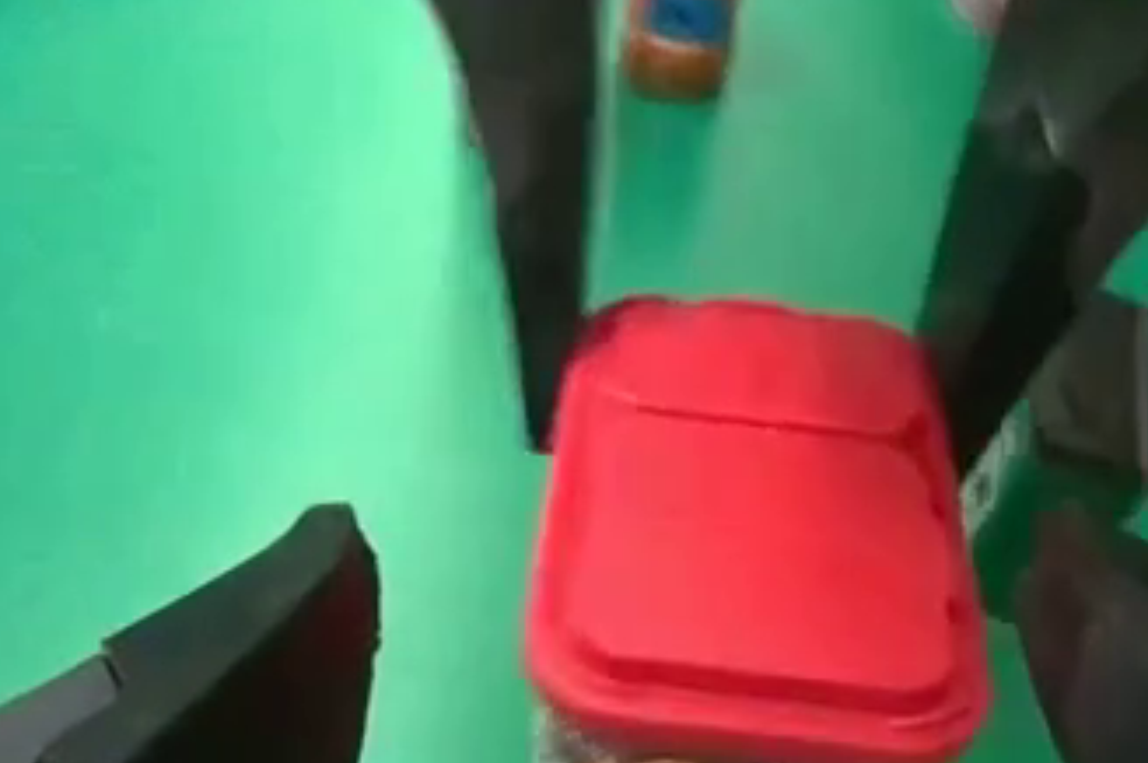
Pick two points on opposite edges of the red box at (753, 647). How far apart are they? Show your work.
Actual size ≈ 4.7 cm
Edges: (525, 637), (986, 658)
Apparent size = √((986 − 525)² + (658 − 637)²) = 461 px
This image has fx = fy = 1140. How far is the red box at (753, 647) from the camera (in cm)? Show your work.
Depth = focal length × actual size / apparent size = 1140 × 4.7 / 461 = 11.6 cm
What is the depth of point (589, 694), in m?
0.11
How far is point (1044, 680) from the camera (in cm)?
10.0
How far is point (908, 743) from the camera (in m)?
0.11
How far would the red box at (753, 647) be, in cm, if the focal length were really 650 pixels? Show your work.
Depth = focal length × actual size / apparent size = 650 × 4.7 / 461 = 6.6 cm
